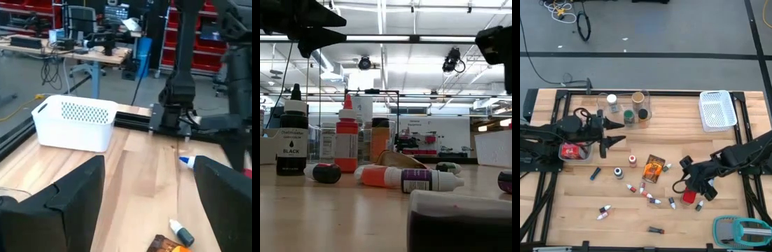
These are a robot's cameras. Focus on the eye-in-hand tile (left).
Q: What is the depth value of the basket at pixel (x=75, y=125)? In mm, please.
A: About 525 mm.
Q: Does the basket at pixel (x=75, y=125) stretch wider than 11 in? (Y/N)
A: N.
